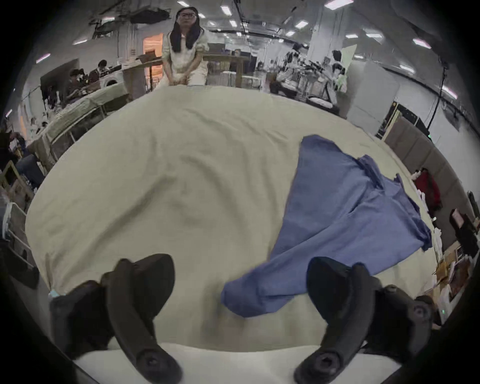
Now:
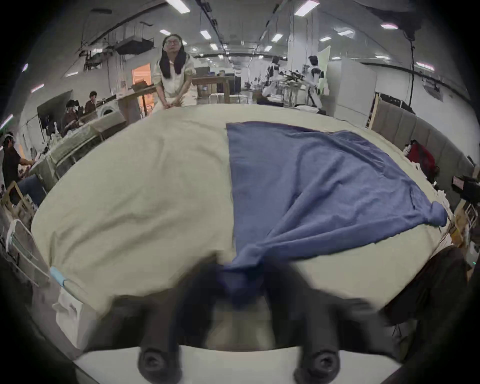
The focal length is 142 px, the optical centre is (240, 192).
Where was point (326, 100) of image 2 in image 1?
[341, 97]
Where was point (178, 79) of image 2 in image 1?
[189, 54]
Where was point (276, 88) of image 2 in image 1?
[292, 75]
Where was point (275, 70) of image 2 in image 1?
[294, 57]
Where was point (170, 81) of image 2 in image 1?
[180, 56]
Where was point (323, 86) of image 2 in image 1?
[342, 83]
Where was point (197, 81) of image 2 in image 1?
[209, 57]
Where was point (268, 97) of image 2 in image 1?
[282, 83]
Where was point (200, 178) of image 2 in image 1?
[190, 215]
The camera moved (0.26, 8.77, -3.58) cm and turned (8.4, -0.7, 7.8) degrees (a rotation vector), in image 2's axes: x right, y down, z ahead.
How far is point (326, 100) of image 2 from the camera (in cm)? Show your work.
Same point in image 1: (341, 97)
Lens distortion: too large to triangulate
Depth by eye ≈ 266.5 cm
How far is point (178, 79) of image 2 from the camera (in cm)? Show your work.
Same point in image 1: (189, 54)
Lens distortion: too large to triangulate
Depth by eye ≈ 95.9 cm
